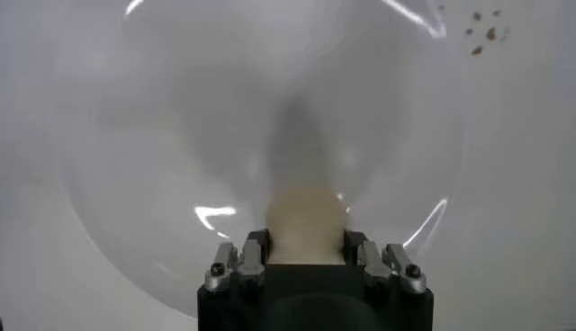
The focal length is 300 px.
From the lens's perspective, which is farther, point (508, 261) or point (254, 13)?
point (508, 261)

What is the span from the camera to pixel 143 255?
0.247 m

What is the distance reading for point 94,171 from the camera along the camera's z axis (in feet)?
0.776

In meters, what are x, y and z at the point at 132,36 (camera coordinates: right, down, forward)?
(-0.123, -0.101, 0.227)

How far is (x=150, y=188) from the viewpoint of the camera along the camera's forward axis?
24.2 centimetres

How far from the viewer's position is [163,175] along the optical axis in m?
0.243

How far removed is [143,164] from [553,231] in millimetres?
377

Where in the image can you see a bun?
[306,220]

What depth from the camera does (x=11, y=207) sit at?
9.37 inches

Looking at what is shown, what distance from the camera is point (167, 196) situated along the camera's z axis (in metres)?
0.244

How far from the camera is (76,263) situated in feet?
0.805

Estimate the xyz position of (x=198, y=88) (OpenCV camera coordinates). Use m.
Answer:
(-0.075, -0.063, 0.239)

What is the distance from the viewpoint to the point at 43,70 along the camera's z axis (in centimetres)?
23.1

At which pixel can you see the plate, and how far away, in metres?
[135,161], 0.239 metres

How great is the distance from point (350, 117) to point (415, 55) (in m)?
0.075

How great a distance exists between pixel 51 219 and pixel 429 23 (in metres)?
0.352

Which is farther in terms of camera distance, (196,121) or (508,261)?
(508,261)

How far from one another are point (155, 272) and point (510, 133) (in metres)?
0.336
